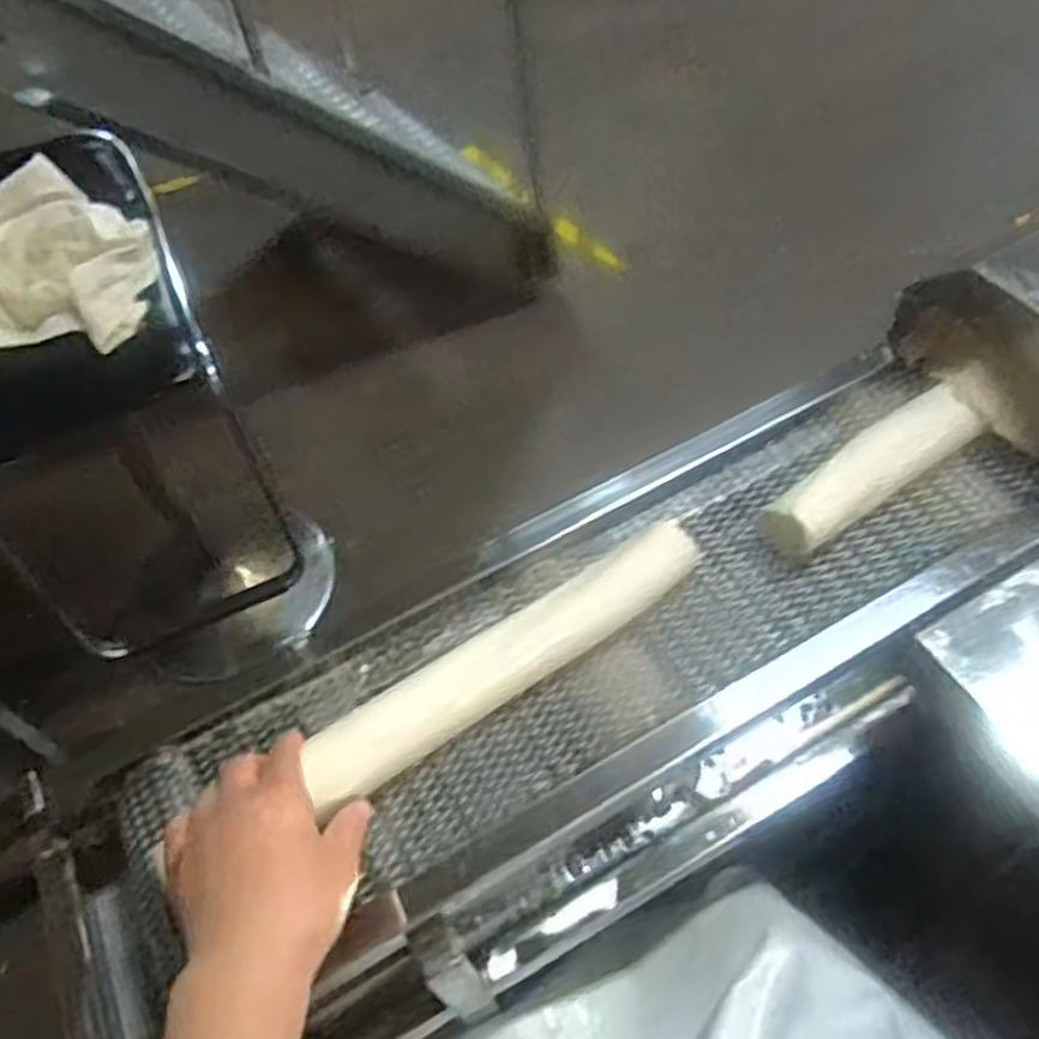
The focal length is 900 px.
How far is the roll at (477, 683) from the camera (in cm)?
58.9
